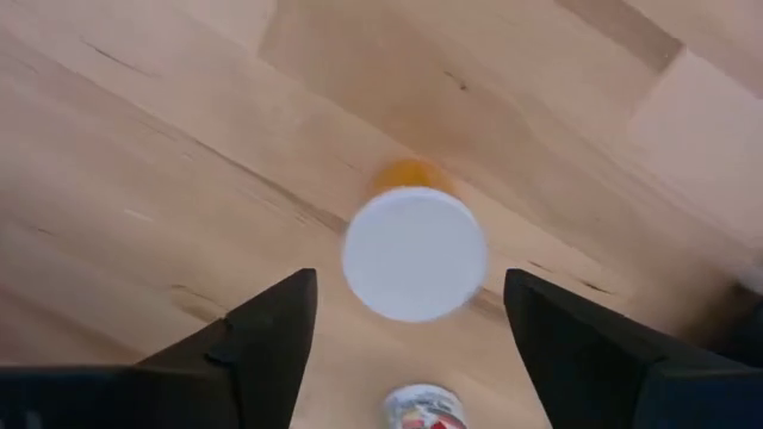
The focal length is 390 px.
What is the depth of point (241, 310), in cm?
7.7
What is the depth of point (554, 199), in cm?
17.9
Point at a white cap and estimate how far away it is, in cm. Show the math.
Location: (414, 253)
Opposite edges: (349, 286), (466, 207)
Size in the image = √((466 - 349)² + (286 - 207)²) = 141 px
True size ≈ 4.5 cm
Distance = focal length × true size / size in the image = 390 × 4.5 / 141 = 12.4 cm
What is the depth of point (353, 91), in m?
0.167
